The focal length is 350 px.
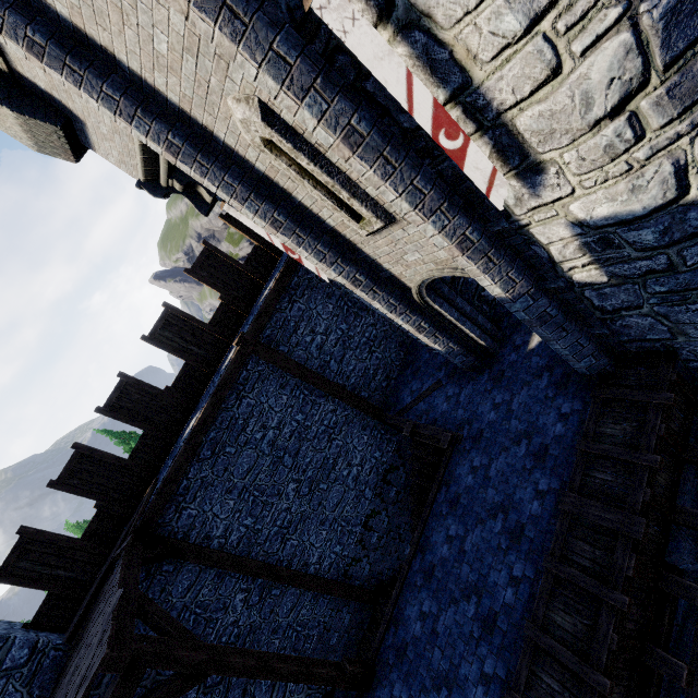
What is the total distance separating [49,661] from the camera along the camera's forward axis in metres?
6.28

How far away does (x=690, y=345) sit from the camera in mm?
5363

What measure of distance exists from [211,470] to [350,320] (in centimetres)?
568

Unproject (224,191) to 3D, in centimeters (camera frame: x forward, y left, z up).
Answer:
(611, 218, 276)

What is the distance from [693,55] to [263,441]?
31.9 feet

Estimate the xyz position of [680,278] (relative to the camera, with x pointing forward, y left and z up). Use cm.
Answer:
(434, -412, 87)

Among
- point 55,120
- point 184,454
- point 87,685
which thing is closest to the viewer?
point 87,685

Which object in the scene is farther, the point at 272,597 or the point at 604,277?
the point at 272,597

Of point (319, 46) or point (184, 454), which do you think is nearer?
point (319, 46)

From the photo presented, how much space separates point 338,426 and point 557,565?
6.34 metres

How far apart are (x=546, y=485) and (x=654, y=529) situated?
1.48 meters

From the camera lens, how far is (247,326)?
941cm

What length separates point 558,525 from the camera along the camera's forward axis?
574cm

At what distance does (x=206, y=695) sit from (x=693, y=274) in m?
11.4

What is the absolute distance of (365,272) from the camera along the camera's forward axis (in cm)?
725

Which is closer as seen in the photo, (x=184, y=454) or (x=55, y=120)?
(x=55, y=120)

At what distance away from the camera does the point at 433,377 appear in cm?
1011

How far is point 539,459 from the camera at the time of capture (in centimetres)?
656

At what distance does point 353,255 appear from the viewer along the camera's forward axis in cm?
721

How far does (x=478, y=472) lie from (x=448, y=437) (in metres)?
1.08

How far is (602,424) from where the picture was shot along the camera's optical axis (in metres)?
5.99

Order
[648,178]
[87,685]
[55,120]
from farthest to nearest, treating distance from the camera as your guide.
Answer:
[55,120], [87,685], [648,178]

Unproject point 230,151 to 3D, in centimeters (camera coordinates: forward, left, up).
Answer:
(586, 199, 332)
